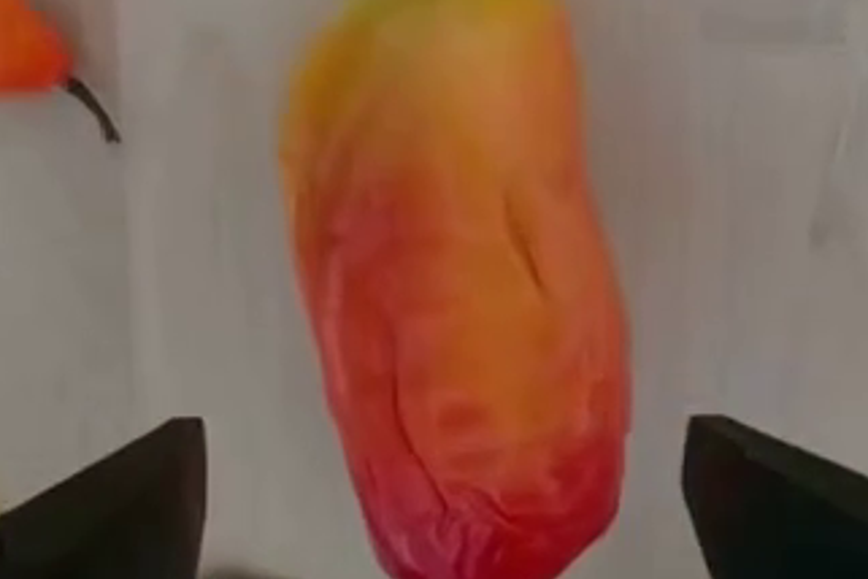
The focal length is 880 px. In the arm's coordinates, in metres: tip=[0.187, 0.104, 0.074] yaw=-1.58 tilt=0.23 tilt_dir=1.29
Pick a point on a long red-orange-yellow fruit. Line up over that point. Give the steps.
Long red-orange-yellow fruit: pixel (455, 255)
Going straight down, the gripper lands at: (464, 370)
Offset right in the image ~ -0.002 m
Offset up in the image ~ 0.018 m
Image right, in the arm's axes = (cos(yaw), sin(yaw)) = (cos(-1.58), sin(-1.58)) = (-0.009, -1.000)
Image up, in the arm's axes = (-sin(yaw), cos(yaw)) = (1.000, -0.009)
Move = offset right * image right + offset up * image up = -0.002 * (-0.009, -1.000) + 0.018 * (1.000, -0.009) = (0.018, 0.002) m
Goal = tip + move = (0.187, 0.104) + (0.018, 0.002) = (0.205, 0.106) m
Distance to move = sqrt(0.018**2 + 0.002**2) = 0.018 m
Lined up before moving (within 0.02 m)? 0.018 < 0.02, so yes
